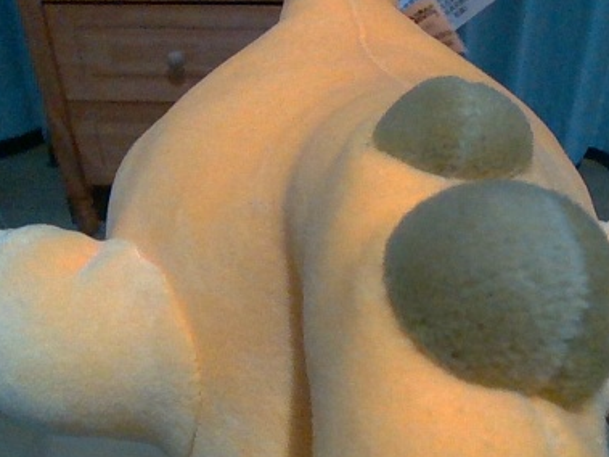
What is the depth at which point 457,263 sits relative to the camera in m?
0.059

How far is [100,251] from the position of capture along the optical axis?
0.138m

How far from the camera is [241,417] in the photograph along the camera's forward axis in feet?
0.397

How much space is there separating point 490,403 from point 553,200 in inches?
0.83

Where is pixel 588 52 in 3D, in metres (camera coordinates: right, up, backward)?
(0.555, 0.344, -1.208)

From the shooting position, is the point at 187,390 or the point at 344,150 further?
the point at 187,390

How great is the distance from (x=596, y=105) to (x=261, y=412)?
1.344m

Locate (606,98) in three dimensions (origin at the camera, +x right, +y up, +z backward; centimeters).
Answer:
(65.2, 27.9, -133.2)

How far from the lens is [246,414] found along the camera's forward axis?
12.0cm

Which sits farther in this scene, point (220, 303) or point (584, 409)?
point (220, 303)

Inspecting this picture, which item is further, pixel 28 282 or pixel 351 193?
pixel 28 282

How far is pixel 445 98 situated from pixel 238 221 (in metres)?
0.055

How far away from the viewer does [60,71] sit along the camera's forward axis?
0.990 meters

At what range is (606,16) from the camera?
1.170 meters

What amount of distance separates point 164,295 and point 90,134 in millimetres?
971

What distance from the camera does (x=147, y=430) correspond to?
13.0cm

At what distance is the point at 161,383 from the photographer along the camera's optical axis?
0.124 meters

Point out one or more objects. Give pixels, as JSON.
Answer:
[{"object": "orange-yellow plush animal", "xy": [323, 245]}, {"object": "nightstand", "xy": [147, 23]}]
